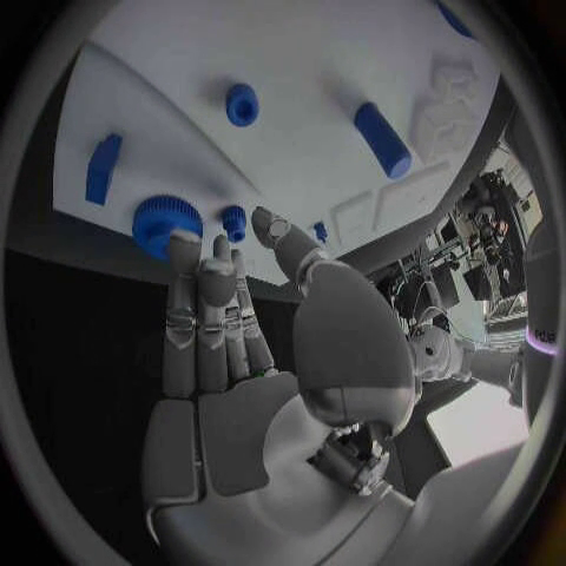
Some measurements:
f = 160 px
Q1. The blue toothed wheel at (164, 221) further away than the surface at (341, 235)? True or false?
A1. false

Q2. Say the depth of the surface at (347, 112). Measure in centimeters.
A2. around 6.7 cm

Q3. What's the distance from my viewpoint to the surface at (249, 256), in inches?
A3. around 8.4 in

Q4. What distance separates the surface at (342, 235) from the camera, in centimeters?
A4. around 22.0 cm

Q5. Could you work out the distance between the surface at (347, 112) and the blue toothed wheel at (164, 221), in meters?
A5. around 0.136 m

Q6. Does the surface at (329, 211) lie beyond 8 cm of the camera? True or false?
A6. true

